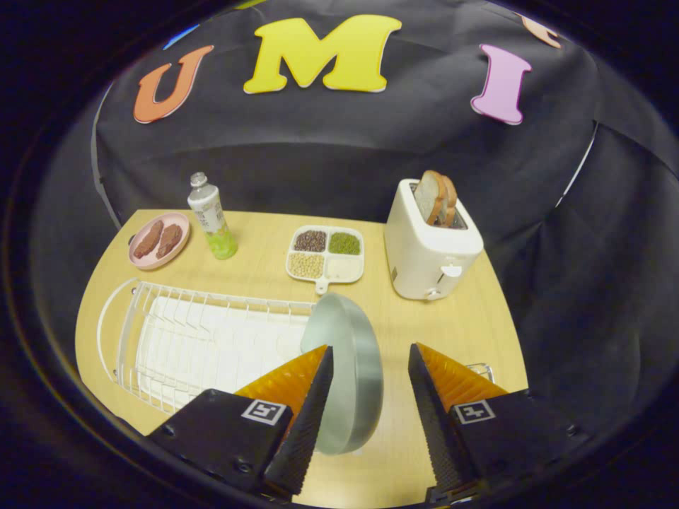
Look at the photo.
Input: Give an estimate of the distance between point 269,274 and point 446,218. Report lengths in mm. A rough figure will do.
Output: Approximately 368 millimetres.
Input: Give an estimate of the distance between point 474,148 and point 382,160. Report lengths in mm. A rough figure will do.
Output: Approximately 255 millimetres.
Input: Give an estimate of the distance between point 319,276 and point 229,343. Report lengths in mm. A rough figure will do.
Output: Approximately 232 millimetres.
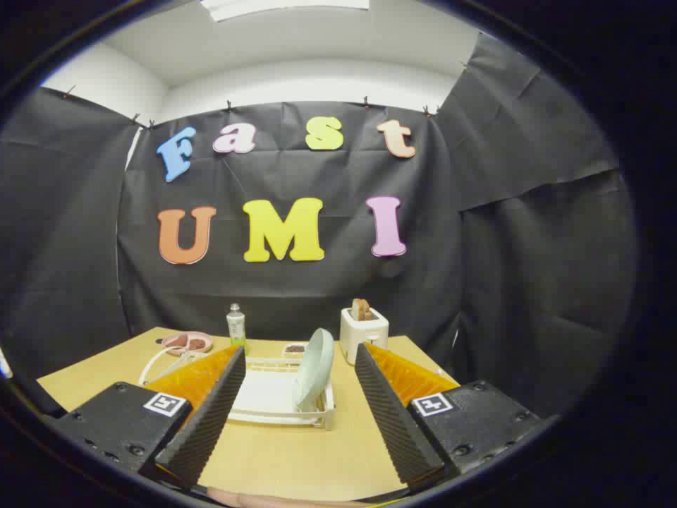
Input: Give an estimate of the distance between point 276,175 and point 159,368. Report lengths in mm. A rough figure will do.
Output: Approximately 996 millimetres.
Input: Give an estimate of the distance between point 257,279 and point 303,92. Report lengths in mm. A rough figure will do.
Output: Approximately 1211 millimetres.
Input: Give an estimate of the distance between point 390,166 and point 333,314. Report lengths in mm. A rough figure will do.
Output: Approximately 834 millimetres.
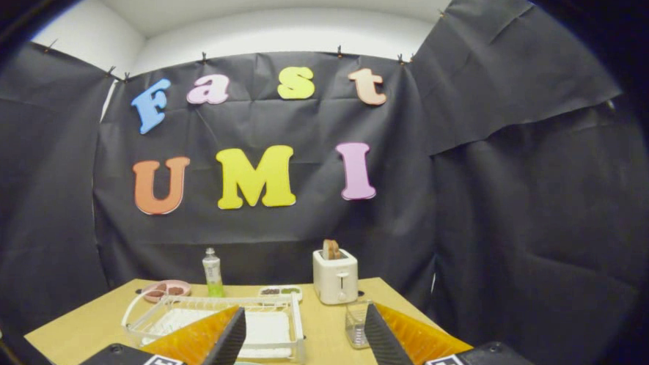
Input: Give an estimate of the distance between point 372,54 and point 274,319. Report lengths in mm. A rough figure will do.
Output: Approximately 1586 millimetres.
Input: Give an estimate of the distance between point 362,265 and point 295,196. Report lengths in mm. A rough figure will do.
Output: Approximately 482 millimetres.
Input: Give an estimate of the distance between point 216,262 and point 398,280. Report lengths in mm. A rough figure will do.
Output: Approximately 845 millimetres.
